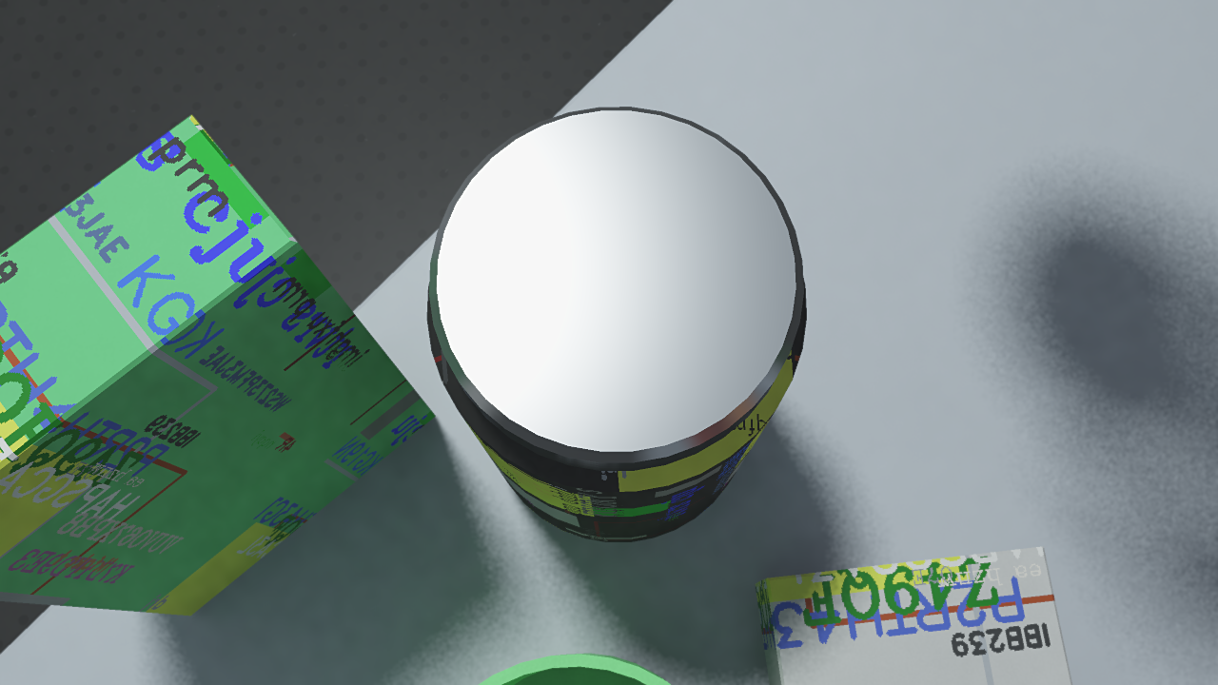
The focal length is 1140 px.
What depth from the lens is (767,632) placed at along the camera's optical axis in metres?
0.348

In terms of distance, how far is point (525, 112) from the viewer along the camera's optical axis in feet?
3.952

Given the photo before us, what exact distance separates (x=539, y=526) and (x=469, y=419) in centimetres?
12.9

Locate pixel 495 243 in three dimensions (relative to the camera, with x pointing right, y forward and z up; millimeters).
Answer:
(-24, 241, 21)

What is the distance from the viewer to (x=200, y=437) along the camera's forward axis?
259 millimetres

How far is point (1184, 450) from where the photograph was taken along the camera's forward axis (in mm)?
376

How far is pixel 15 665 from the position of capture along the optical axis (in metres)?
0.362

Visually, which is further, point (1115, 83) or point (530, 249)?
point (1115, 83)

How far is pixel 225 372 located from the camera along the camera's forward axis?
0.241 metres

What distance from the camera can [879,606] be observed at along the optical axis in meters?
0.334

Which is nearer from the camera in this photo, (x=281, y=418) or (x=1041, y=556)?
(x=281, y=418)

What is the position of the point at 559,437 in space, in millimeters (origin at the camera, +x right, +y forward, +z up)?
(-10, 230, -19)

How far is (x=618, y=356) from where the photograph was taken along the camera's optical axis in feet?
0.767

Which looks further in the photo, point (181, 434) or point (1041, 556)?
point (1041, 556)

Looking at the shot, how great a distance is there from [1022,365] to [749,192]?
183mm

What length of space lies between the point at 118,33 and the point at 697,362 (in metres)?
1.192

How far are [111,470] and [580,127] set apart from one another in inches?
4.86
